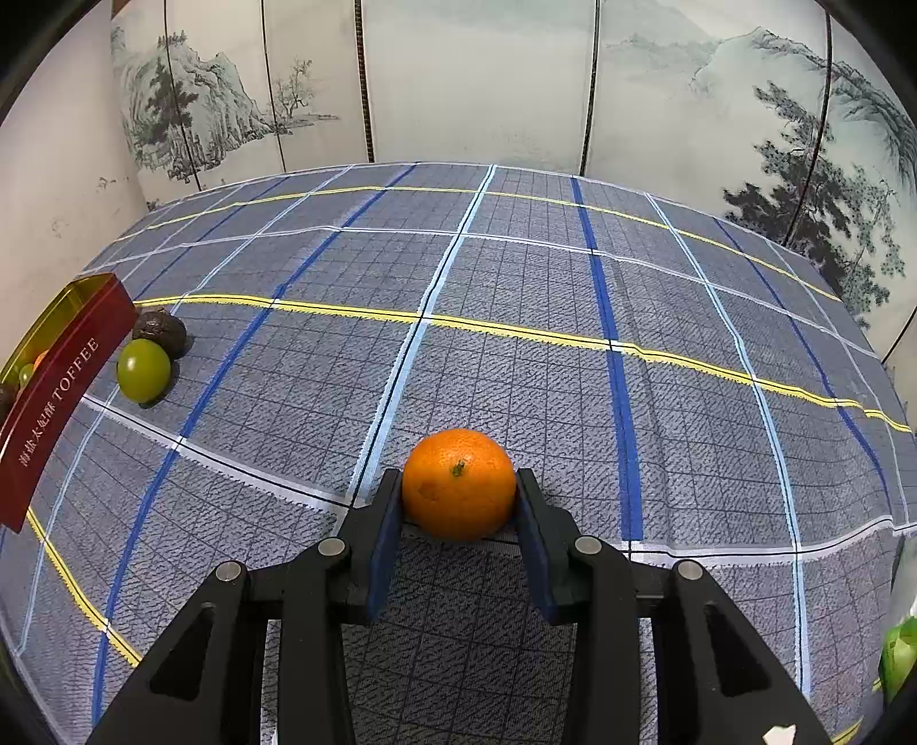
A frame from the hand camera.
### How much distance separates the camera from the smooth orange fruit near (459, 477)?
Its depth is about 10.3 centimeters.

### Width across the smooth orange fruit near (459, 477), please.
Around 3.6 centimeters, I'd say.

